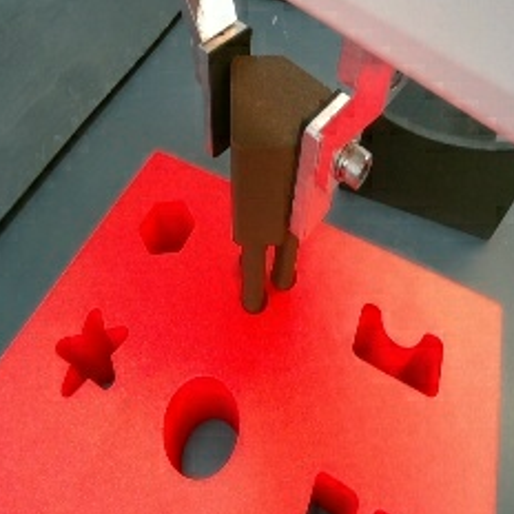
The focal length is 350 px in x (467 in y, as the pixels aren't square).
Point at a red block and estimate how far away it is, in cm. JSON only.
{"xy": [399, 430], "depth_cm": 15.5}
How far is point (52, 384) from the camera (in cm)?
17.1
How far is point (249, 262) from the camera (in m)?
0.163
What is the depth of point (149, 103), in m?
0.364
